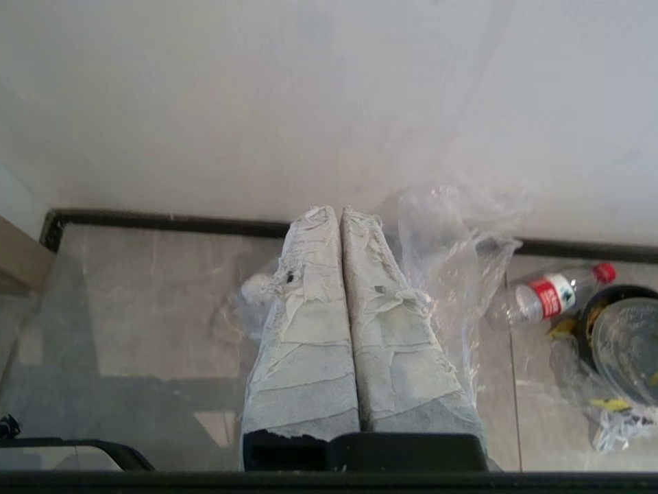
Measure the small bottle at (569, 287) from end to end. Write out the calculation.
True span ≈ 21.0 cm
Endpoints: (494, 316), (614, 271)
Span in pixels = sqrt((614 - 494)^2 + (316 - 271)^2) = 128 px
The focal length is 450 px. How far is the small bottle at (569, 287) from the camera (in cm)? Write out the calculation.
Distance from the camera = focal length * true span / span in pixels = 450 * 21.0 / 128 = 73.8 cm
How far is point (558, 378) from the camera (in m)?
0.68
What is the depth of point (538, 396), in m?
0.67
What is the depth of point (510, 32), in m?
0.39
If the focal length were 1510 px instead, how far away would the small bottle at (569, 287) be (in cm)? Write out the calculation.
Distance from the camera = focal length * true span / span in pixels = 1510 * 21.0 / 128 = 247.7 cm
